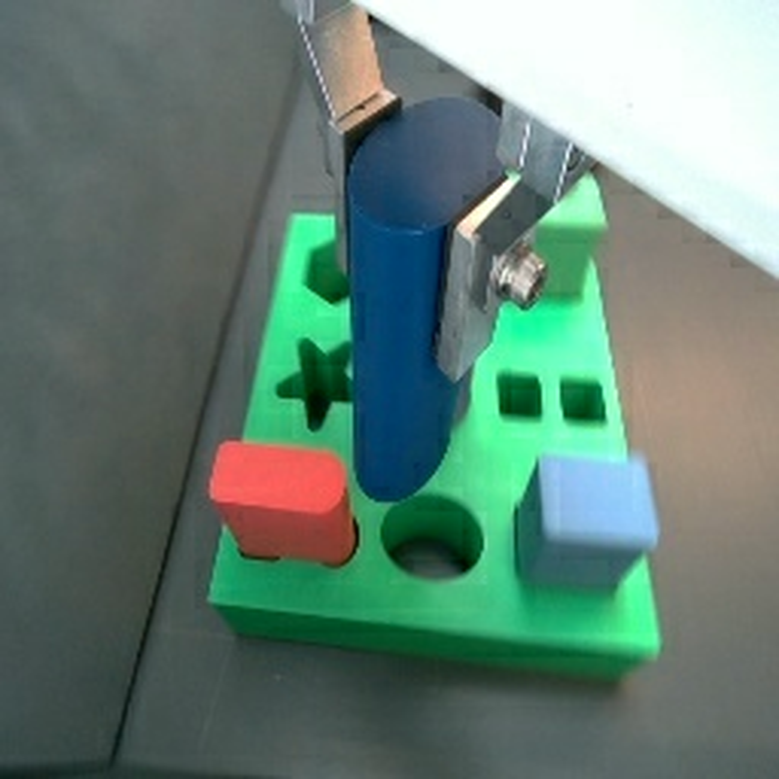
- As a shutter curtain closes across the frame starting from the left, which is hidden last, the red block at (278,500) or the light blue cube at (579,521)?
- The light blue cube.
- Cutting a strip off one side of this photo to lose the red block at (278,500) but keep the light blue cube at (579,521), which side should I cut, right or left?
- Left.
